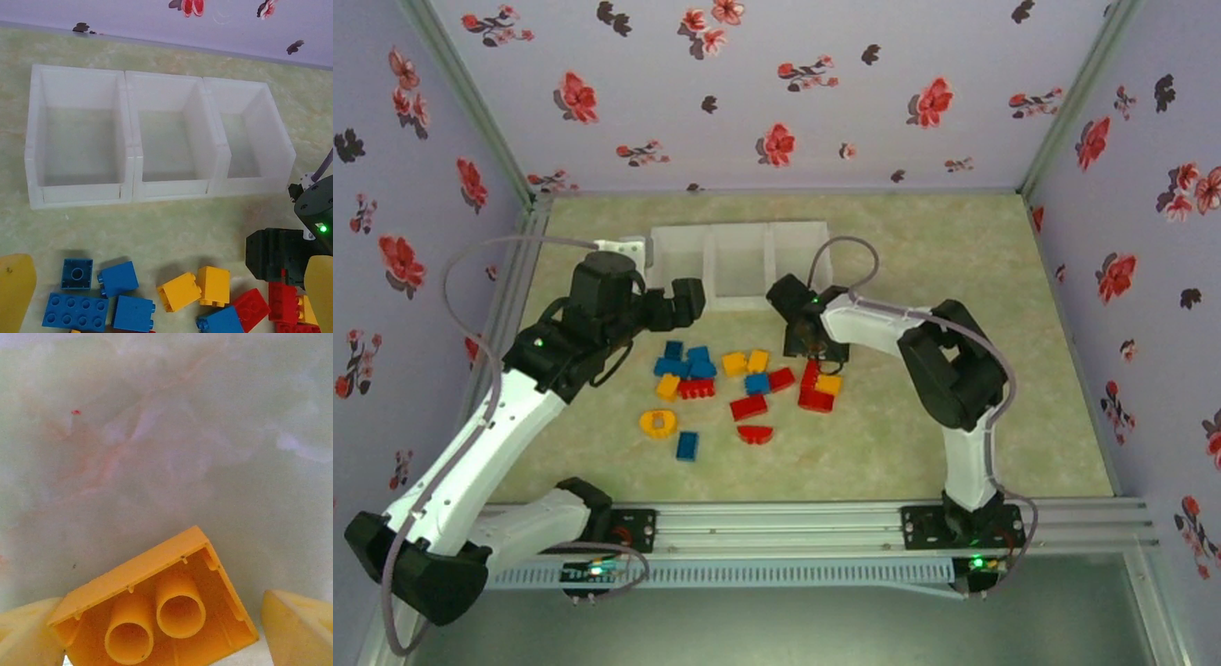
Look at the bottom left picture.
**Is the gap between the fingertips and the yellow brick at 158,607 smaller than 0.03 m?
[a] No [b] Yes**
[b]

